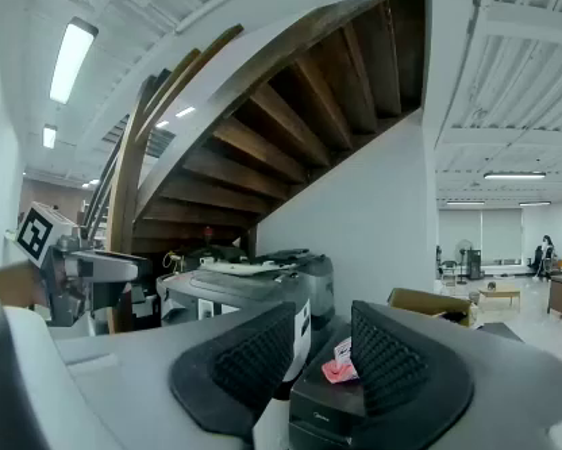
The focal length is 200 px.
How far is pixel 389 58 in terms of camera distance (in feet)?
2.959

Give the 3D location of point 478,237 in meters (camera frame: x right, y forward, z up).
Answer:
(5.140, 3.865, -0.448)

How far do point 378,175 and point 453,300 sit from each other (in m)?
1.193

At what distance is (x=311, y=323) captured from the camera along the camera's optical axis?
54.69 inches

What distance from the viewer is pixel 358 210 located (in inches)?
68.54

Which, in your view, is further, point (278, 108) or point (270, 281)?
point (278, 108)

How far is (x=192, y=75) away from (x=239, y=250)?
160.1cm

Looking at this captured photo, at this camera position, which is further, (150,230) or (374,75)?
(150,230)

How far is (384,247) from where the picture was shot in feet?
5.355

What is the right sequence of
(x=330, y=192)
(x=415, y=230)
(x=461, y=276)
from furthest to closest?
(x=461, y=276) > (x=330, y=192) > (x=415, y=230)

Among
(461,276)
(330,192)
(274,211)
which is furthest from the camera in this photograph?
(461,276)

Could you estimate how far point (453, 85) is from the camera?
0.914 metres

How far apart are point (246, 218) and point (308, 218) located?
0.705 metres

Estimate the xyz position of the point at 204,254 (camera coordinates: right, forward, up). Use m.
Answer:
(-0.656, 1.760, -0.257)

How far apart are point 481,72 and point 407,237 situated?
5.116ft

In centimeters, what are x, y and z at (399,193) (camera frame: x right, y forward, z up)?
(103.1, 158.1, 26.5)

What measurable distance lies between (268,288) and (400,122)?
1.831 m

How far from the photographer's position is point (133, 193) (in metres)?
1.327

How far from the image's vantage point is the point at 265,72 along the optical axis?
777 mm

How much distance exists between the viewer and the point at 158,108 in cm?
113.8

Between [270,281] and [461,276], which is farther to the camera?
[461,276]

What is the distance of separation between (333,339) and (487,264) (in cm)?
560.3

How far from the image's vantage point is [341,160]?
1811mm
